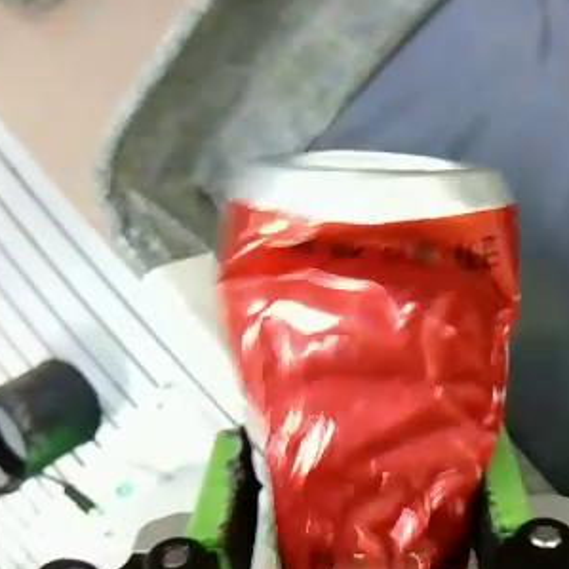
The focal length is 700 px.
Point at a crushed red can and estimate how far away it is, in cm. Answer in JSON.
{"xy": [370, 284], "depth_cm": 11.2}
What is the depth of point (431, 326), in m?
0.113
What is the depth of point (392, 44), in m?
0.280
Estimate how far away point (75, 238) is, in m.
0.528
